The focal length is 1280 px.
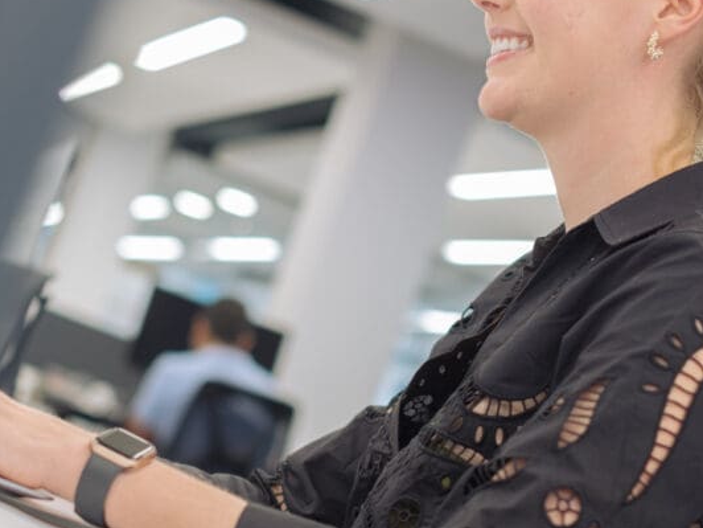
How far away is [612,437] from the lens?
2.86ft

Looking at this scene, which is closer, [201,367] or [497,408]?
[497,408]

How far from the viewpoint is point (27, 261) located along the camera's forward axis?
0.25m

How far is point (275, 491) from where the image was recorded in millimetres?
1382

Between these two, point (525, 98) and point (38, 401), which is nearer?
point (525, 98)

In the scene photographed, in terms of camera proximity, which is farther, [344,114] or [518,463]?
[344,114]

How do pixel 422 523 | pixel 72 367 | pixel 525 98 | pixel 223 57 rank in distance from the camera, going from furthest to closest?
pixel 223 57
pixel 72 367
pixel 525 98
pixel 422 523

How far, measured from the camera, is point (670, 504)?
0.89 meters

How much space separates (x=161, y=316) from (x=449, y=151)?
233 centimetres

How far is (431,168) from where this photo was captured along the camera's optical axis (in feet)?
25.0

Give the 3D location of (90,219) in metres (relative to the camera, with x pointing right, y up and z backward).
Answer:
(-2.55, 0.44, -12.43)

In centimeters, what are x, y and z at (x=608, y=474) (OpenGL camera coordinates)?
(17, -14, -87)

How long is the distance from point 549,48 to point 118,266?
11.9m

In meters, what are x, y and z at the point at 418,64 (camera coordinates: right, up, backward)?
(0.39, 1.17, -7.53)

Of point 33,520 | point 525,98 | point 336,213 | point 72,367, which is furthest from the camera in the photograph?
point 336,213

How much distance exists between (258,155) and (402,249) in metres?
3.94

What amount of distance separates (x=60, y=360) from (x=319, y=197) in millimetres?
2010

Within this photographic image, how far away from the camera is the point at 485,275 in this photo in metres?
13.6

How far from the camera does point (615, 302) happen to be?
984mm

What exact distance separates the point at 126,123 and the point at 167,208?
9.21 ft

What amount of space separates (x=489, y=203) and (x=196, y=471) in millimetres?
9475

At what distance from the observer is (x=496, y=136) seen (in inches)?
341

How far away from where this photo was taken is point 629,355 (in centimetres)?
91
